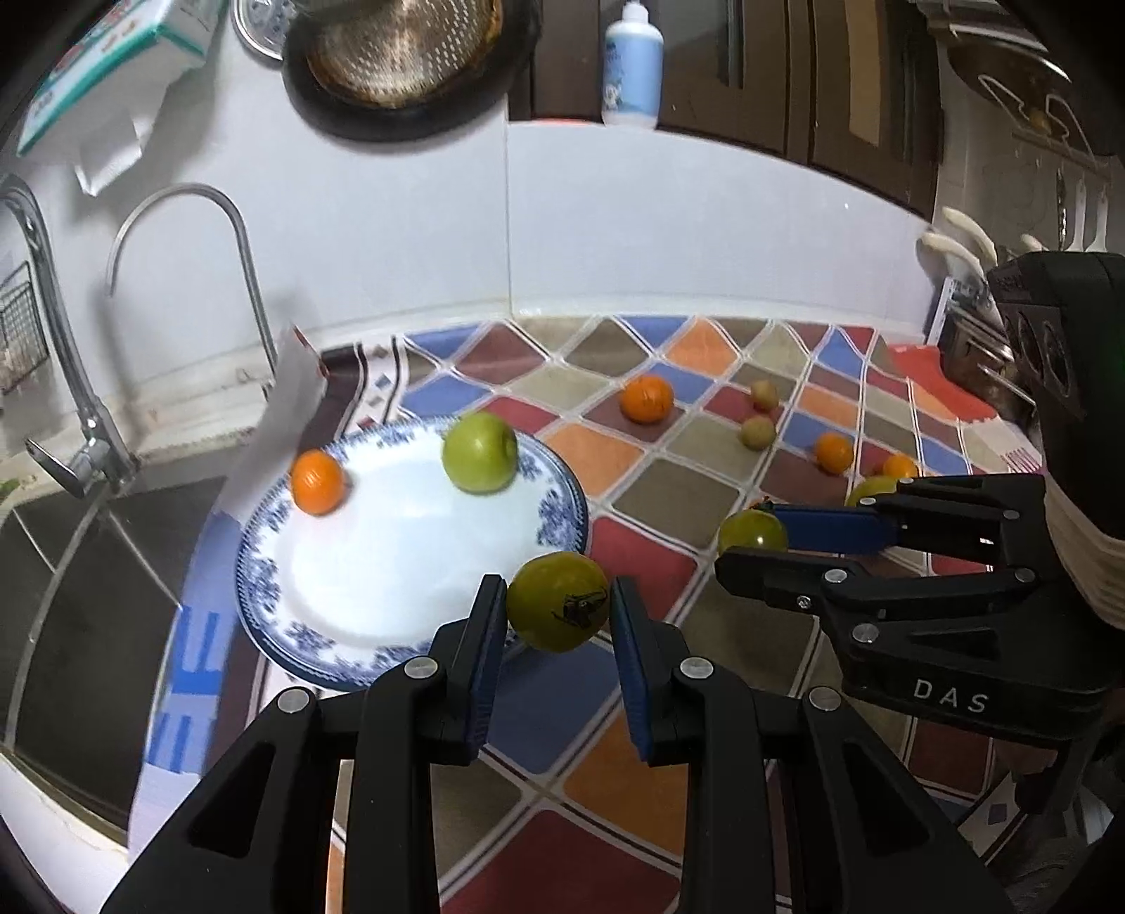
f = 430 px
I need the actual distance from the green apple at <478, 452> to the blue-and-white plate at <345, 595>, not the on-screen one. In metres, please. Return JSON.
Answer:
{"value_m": 0.113}
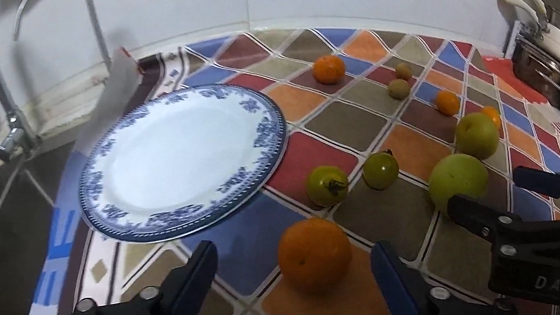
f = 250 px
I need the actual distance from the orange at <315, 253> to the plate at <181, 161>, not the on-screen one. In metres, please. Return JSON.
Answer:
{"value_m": 0.154}
